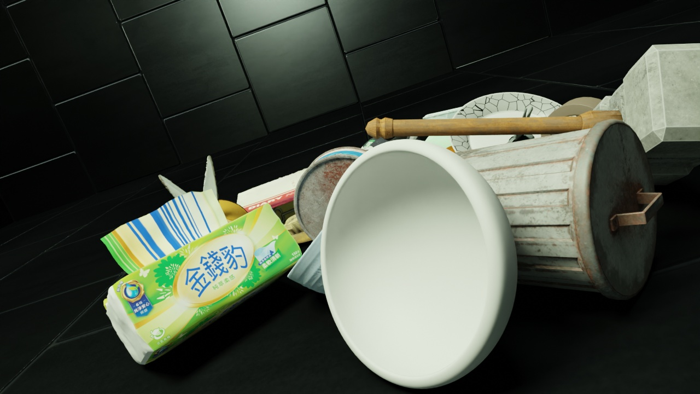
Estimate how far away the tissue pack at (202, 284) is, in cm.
55.6
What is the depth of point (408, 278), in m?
0.347
